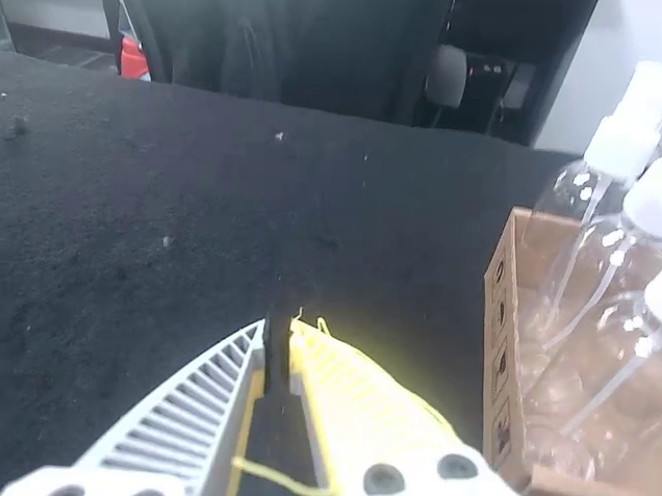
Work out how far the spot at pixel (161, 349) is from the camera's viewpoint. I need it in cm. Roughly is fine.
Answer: I'd estimate 25 cm.
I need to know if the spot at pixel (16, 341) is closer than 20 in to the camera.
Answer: Yes.
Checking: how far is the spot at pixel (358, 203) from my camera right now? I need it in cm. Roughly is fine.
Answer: Close to 34 cm.
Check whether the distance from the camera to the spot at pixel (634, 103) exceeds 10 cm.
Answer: Yes.
